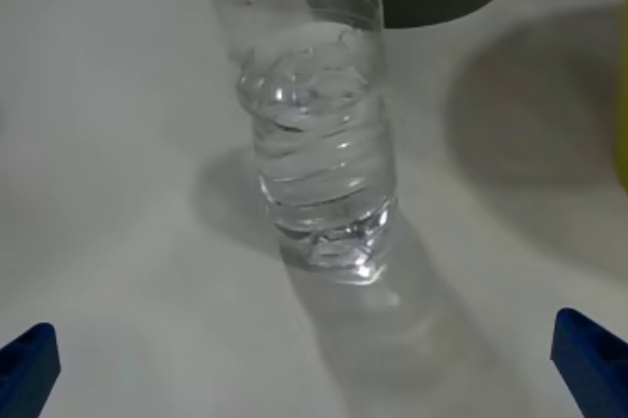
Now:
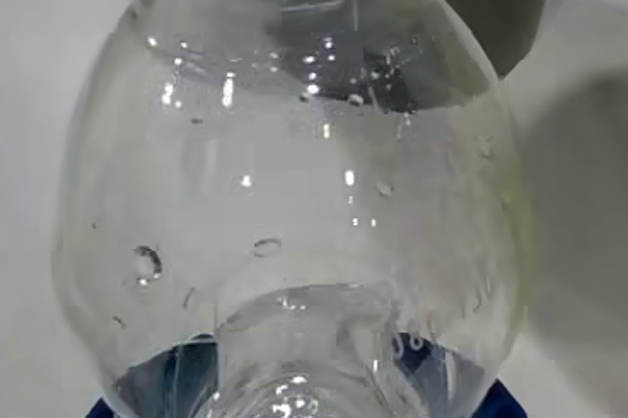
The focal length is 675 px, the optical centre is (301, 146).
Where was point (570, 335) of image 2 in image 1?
[494, 180]
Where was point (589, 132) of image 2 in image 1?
[537, 50]
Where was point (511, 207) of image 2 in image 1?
[460, 94]
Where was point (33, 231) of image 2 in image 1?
[69, 104]
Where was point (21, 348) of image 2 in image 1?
[48, 177]
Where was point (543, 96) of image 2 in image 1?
[503, 26]
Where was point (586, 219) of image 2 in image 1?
[522, 106]
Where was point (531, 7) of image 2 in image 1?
out of view
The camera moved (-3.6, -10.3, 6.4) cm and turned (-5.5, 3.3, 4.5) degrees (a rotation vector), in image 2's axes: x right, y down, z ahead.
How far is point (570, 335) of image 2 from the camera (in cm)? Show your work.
Same point in image 1: (494, 180)
Lens distortion: small
With the camera's turn undone = (494, 180) rotated by (5.5, -3.3, -4.5) degrees = (452, 102)
Parallax in y = 102 - 335 = -233 px
Pixels from centre = 102 - 146 = -44 px
Depth = (focal length · move down - pixels from centre · move ahead) / parallax = (675 · (-10.3) - (-44) · 6.4) / (-233) = (-6952.5 - (-281.6)) / (-233) = -6670.9 / (-233) = 28.6 cm
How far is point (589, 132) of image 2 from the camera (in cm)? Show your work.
Same point in image 1: (537, 50)
Lens distortion: small
With the camera's turn undone = (537, 50) rotated by (5.5, -3.3, -4.5) degrees = (488, -32)
Parallax in y = -32 - 132 = -164 px
Pixels from centre = -32 - 146 = -178 px
Depth = (focal length · move down - pixels from centre · move ahead) / parallax = (675 · (-10.3) - (-178) · 6.4) / (-164) = (-6952.5 - (-1139.2)) / (-164) = -5813.3 / (-164) = 35.4 cm
